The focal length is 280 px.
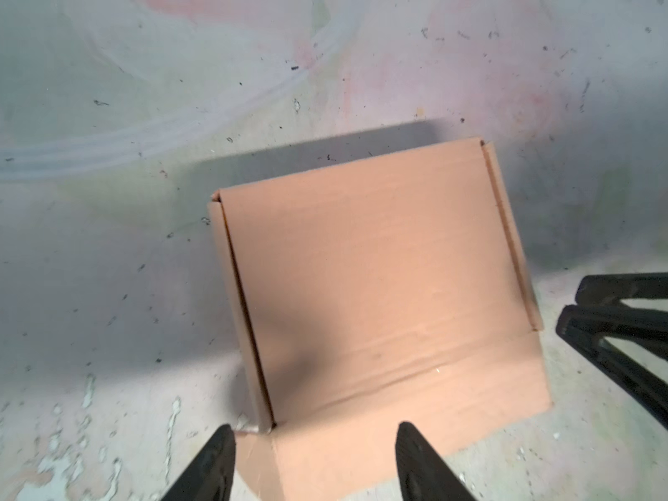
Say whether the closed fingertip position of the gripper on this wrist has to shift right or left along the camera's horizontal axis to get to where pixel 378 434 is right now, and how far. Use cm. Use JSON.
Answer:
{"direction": "right", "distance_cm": 2.8}

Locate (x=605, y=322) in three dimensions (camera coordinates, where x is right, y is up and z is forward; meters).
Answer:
(0.109, -0.027, 0.120)

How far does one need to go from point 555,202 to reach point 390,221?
0.159 metres

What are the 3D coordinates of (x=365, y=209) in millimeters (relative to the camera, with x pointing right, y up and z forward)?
(15, 18, 143)

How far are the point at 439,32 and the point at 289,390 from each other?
0.807 feet

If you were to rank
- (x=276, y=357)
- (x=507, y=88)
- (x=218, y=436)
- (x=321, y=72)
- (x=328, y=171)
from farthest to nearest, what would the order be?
(x=507, y=88) > (x=321, y=72) > (x=328, y=171) > (x=276, y=357) > (x=218, y=436)

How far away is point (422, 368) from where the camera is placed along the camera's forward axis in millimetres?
137

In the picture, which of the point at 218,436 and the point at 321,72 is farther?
the point at 321,72

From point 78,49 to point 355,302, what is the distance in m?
0.205

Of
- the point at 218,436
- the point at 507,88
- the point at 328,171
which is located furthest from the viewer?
the point at 507,88

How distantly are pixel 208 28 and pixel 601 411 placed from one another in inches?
14.32

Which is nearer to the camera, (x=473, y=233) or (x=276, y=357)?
(x=276, y=357)

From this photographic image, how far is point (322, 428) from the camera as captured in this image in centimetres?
12.2

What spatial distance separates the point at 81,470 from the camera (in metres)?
0.130

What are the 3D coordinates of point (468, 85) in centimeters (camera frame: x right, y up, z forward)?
(9.5, 11.0, 22.0)

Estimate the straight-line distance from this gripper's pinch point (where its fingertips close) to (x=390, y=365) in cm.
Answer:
5.6

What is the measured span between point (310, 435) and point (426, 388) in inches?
2.33

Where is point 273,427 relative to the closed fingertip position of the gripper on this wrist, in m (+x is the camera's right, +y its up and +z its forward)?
(-0.019, -0.015, 0.028)

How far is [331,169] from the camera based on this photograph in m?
0.142

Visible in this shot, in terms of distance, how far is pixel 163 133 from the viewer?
0.164m

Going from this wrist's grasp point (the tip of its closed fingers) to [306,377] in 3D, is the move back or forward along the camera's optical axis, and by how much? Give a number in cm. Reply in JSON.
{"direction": "forward", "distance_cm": 3.4}

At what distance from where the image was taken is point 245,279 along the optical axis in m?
0.124

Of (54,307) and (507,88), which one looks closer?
(54,307)

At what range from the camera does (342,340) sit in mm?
130

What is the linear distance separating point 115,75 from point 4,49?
0.181 feet

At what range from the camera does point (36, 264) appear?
0.139 meters

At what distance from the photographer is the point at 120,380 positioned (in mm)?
140
